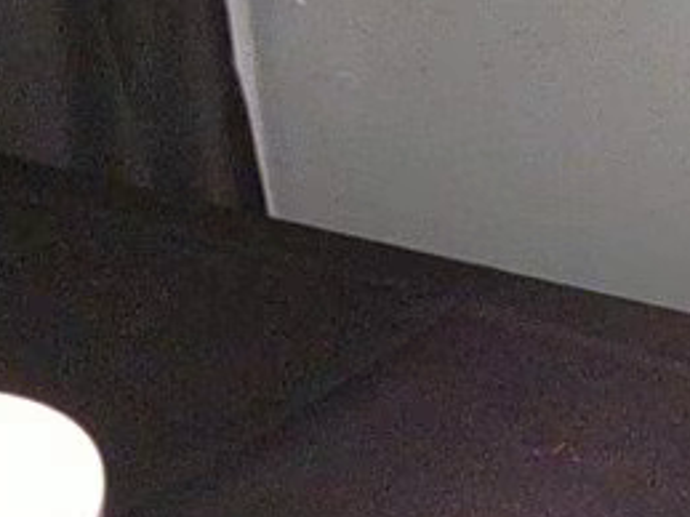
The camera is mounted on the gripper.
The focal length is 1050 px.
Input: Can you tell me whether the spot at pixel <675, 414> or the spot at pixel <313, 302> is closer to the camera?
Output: the spot at pixel <675, 414>
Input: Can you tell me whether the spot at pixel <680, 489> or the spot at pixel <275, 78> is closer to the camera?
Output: the spot at pixel <680, 489>
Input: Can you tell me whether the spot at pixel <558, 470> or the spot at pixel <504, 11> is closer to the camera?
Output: the spot at pixel <558, 470>
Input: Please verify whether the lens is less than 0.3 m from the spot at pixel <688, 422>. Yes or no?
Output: no
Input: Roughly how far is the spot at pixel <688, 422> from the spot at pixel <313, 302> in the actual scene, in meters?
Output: roughly 0.192 m
